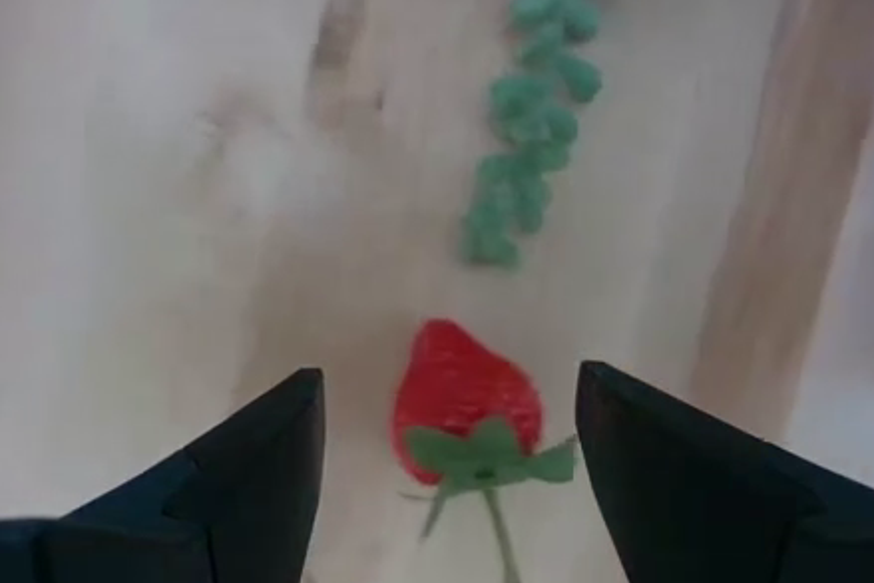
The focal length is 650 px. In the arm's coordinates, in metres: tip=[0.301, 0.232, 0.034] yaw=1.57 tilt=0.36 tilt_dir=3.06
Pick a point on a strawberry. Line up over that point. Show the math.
Strawberry: at (468, 402)
Where the gripper would land: (437, 378)
Offset right in the picture ≈ 0.006 m
Offset up in the picture ≈ -0.004 m
Picture right, in the arm's axes = (cos(yaw), sin(yaw)) = (cos(1.57), sin(1.57)) = (0.001, 1.000)
Picture up, in the arm's axes = (-sin(yaw), cos(yaw)) = (-1.000, 0.001)
Move = offset right × picture right + offset up × picture up = 0.006 × (0.001, 1.000) + (-0.004) × (-1.000, 0.001) = (0.004, 0.006) m
Target = tip + move = (0.301, 0.232) + (0.004, 0.006) = (0.305, 0.238) m
Length of the move = √(0.004² + 0.006²) = 0.007 m
Lined up before moving (within 0.02 m)? 0.007 < 0.02, so yes
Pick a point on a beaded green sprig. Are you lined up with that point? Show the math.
Beaded green sprig: at (552, 84)
Where the gripper would land: (437, 378)
Offset right in the picture ≈ 0.027 m
Offset up in the picture ≈ 0.062 m
Picture right, in the arm's axes = (cos(yaw), sin(yaw)) = (cos(1.57), sin(1.57)) = (0.001, 1.000)
Picture up, in the arm's axes = (-sin(yaw), cos(yaw)) = (-1.000, 0.001)
Move = offset right × picture right + offset up × picture up = 0.027 × (0.001, 1.000) + 0.062 × (-1.000, 0.001) = (-0.062, 0.027) m
Target = tip + move = (0.301, 0.232) + (-0.062, 0.027) = (0.239, 0.259) m
Length of the move = √((-0.062)² + 0.027²) = 0.068 m
Lined up (within 0.02 m)? 0.068 ≥ 0.02, so no
